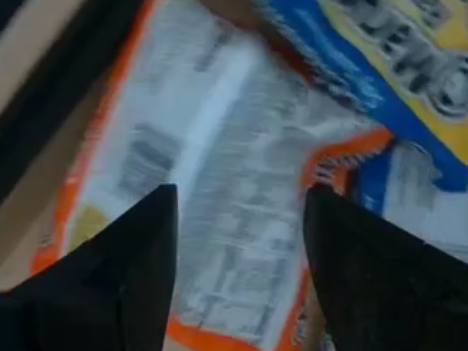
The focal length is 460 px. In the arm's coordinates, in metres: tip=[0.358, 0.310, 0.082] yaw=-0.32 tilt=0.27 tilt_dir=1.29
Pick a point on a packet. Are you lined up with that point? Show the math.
Packet: pixel (232, 211)
Spot straight below the gripper: (240, 178)
Offset right in the picture ≈ -0.003 m
Offset up in the picture ≈ -0.011 m
Picture right, in the arm's axes = (cos(yaw), sin(yaw)) = (cos(-0.32), sin(-0.32)) = (0.949, -0.315)
Picture up, in the arm's axes = (-sin(yaw), cos(yaw)) = (0.315, 0.949)
Move = offset right * picture right + offset up * picture up = -0.003 * (0.949, -0.315) + (-0.011) * (0.315, 0.949) = (-0.006, -0.009) m
Goal = tip + move = (0.358, 0.310) + (-0.006, -0.009) = (0.352, 0.301) m
Length of the move = sqrt((-0.006)^2 + (-0.009)^2) = 0.011 m
Lined up (within 0.02 m)? 0.011 < 0.02, so yes
